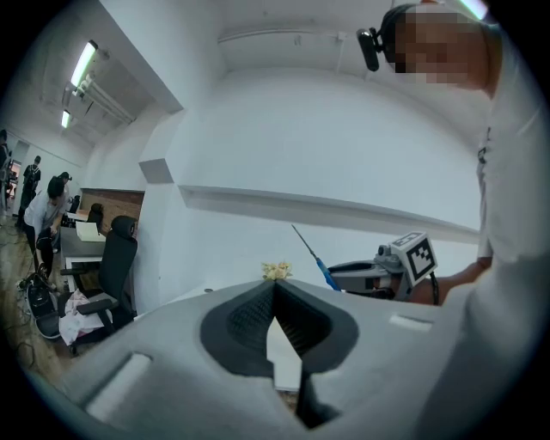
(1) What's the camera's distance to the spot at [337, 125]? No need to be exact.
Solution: Roughly 82 cm
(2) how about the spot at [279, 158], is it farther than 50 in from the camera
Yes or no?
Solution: No
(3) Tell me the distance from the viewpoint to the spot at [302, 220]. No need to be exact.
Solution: Roughly 91 cm
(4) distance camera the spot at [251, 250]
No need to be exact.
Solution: Roughly 91 cm
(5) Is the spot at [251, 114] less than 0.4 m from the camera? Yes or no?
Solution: No
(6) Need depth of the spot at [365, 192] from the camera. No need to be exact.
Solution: Roughly 73 cm
